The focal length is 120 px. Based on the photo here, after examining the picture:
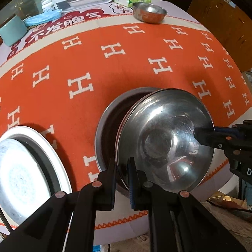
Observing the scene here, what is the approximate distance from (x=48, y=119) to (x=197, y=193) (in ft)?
1.058

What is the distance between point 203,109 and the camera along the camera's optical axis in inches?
4.85

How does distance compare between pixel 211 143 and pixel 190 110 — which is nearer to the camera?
pixel 211 143

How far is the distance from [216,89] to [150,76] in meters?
0.192

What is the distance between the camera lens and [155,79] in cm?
22.1

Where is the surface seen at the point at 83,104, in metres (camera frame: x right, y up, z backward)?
(-0.074, 0.038, -0.196)

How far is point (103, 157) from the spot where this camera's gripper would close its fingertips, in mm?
20

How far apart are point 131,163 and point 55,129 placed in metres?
0.151

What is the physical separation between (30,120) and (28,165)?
8.8 cm

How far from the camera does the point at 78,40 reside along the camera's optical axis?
23.1 cm

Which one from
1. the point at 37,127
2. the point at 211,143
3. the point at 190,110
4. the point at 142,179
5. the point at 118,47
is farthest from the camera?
the point at 118,47

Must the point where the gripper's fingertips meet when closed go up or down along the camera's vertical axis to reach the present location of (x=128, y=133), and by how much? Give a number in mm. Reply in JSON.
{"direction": "up", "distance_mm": 33}

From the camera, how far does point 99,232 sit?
14.9cm

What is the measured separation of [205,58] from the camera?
26.3cm

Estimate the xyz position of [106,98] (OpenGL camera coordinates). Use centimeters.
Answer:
(-3.3, 4.8, -20.2)

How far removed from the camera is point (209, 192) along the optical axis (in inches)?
7.17

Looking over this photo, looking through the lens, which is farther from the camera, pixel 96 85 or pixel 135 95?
pixel 96 85

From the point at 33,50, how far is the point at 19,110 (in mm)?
202

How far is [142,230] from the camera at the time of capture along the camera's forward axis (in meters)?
0.157

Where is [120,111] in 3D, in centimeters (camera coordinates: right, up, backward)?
(-0.7, 1.8, -14.9)

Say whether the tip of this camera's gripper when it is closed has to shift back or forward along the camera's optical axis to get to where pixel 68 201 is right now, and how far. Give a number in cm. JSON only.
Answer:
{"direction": "back", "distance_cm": 6.9}

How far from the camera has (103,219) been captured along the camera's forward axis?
157 millimetres

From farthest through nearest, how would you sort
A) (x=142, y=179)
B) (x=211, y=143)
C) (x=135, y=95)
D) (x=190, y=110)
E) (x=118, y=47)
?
(x=118, y=47)
(x=135, y=95)
(x=190, y=110)
(x=211, y=143)
(x=142, y=179)

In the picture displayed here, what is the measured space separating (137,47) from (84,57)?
4.92 inches

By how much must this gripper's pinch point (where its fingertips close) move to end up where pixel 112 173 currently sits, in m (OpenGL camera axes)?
(-0.004, 0.002, 0.036)

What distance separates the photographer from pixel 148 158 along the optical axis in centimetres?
13.9
